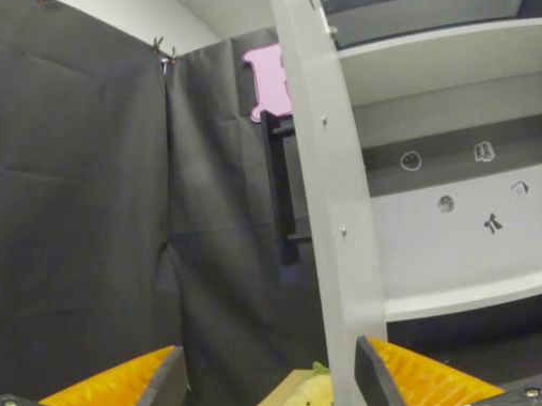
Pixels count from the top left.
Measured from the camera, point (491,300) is 42cm away.
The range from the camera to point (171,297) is 102cm.
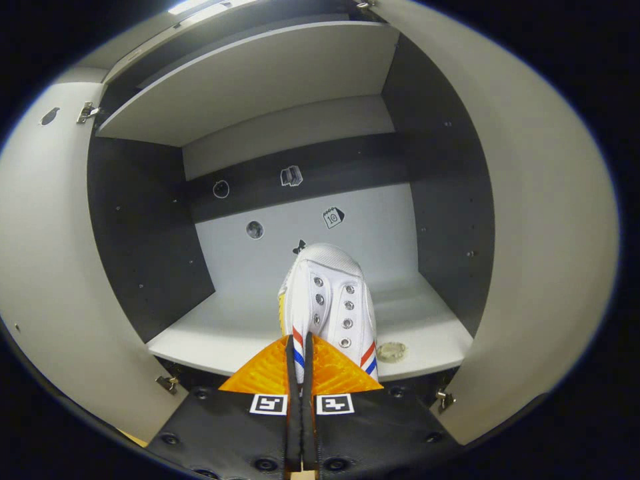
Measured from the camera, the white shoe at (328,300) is 15cm away.
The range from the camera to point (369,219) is 40cm.
